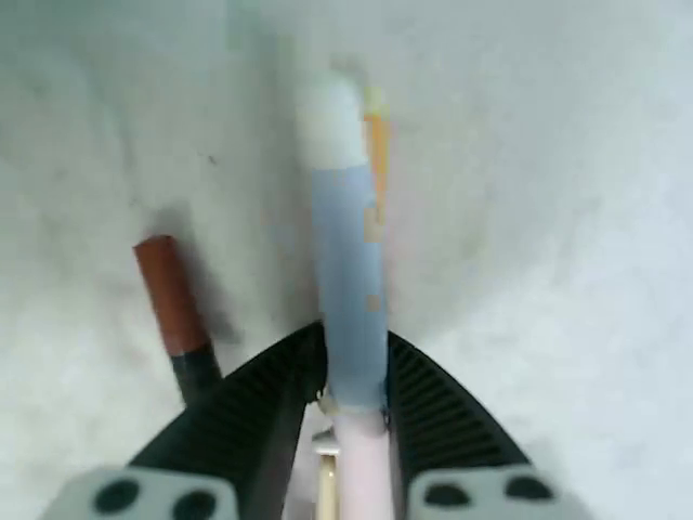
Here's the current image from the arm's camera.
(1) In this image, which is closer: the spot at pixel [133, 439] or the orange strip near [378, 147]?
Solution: the orange strip near [378, 147]
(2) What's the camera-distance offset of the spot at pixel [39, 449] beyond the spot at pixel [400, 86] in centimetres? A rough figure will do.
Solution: 3 cm
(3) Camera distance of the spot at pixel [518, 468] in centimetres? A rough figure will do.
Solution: 8 cm
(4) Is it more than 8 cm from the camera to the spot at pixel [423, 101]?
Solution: yes
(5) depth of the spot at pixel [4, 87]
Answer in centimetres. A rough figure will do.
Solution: 10 cm
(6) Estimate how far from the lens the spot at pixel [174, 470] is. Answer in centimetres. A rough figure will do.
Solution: 8 cm
